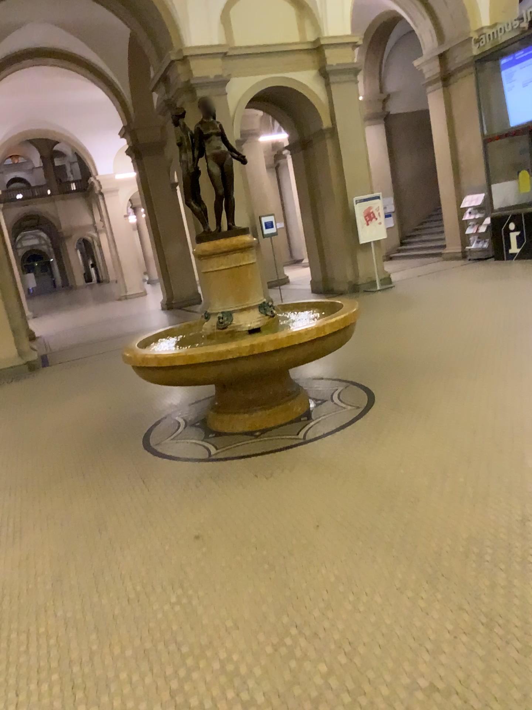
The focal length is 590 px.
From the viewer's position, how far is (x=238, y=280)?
4602 millimetres

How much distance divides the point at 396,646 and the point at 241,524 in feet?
4.03

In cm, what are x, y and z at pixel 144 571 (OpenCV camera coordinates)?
(-58, 107, 281)

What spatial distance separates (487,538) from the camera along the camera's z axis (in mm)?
2572

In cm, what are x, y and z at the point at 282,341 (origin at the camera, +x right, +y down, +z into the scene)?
(12, -4, 407)

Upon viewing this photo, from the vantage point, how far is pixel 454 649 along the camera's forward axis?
1975 mm

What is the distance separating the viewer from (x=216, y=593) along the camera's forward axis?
2531mm

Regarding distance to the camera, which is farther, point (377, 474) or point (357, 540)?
point (377, 474)

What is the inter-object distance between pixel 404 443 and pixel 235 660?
2005mm

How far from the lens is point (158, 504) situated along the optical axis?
3.54 m

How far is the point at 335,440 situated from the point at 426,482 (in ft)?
3.18

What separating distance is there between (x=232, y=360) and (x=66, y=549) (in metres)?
1.52

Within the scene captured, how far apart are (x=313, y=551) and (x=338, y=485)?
0.70 m

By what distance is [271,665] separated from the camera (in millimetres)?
2062

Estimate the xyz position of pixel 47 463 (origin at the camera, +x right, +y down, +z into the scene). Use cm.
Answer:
(-173, 92, 466)

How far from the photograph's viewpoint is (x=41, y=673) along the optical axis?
7.33ft

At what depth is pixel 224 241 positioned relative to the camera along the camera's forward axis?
4.55m

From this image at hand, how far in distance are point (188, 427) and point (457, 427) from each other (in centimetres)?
211

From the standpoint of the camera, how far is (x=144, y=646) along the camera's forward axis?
2281 mm
